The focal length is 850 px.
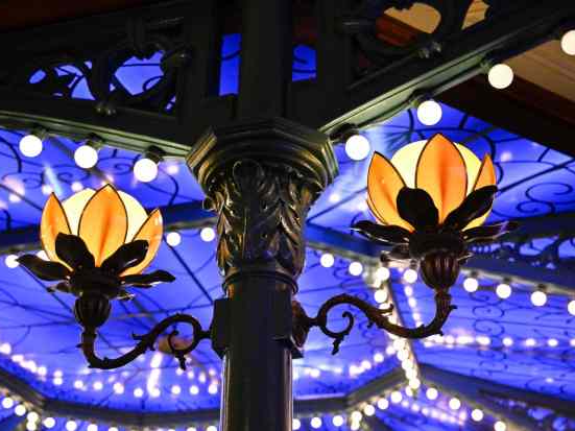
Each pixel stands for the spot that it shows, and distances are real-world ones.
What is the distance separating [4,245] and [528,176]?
416 centimetres

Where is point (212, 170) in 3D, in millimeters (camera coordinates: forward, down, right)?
(2323, -122, -205)

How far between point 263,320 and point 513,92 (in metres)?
2.75

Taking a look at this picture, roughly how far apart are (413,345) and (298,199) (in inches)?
296

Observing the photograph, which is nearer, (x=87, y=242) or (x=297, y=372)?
(x=87, y=242)

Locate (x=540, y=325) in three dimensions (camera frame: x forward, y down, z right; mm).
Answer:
(8211, 1060, 2442)

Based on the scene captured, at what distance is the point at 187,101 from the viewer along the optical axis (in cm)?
255

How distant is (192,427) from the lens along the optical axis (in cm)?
1217

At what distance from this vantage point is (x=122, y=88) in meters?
2.64

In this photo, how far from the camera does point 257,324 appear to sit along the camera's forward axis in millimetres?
2118

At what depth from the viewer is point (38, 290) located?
26.8ft

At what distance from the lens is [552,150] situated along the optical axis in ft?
17.2

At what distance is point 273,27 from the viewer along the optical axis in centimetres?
254

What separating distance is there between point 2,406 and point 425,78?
10.8m

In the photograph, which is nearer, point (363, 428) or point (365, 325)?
point (365, 325)

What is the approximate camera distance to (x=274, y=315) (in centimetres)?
213

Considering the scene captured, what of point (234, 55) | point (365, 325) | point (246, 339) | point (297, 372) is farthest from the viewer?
point (297, 372)

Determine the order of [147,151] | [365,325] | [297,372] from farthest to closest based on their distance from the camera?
[297,372]
[365,325]
[147,151]

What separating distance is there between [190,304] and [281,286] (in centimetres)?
658

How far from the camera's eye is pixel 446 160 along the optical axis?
7.17 feet

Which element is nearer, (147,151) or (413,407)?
(147,151)

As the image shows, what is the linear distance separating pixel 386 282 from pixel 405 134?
2.32 m

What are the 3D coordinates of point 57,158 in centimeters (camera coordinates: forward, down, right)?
(597, -40, -160)
